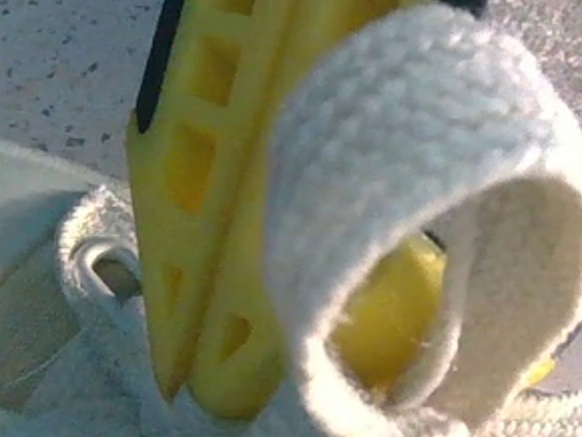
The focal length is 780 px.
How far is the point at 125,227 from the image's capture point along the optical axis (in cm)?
14.8

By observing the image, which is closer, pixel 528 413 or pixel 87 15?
pixel 528 413

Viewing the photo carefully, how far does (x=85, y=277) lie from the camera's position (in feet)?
0.45

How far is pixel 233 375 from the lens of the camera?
0.08 m

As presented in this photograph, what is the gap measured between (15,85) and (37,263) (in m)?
0.10

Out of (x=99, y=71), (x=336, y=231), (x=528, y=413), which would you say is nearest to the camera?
(x=336, y=231)

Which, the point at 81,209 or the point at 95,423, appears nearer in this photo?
the point at 95,423

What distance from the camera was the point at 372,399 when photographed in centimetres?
7.6

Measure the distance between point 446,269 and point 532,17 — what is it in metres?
0.03

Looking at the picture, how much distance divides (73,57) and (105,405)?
0.14 metres

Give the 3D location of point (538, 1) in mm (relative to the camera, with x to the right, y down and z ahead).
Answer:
(23, -20, 69)

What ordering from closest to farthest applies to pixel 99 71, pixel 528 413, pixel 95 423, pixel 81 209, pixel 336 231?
pixel 336 231 → pixel 528 413 → pixel 95 423 → pixel 81 209 → pixel 99 71

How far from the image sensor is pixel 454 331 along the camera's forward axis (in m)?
0.07

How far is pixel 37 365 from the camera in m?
0.13

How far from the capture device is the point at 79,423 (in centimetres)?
12.2

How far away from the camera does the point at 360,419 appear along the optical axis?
6.8 centimetres

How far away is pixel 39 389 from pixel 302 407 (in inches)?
2.84

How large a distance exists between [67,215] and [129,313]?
24 mm

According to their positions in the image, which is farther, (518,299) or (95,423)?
(95,423)

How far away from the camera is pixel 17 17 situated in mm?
244

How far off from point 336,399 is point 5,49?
7.90 inches

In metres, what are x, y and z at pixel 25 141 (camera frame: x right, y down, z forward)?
(-0.069, -0.020, 0.219)

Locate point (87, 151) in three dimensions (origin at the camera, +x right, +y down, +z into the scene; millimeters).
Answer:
(-54, -18, 220)
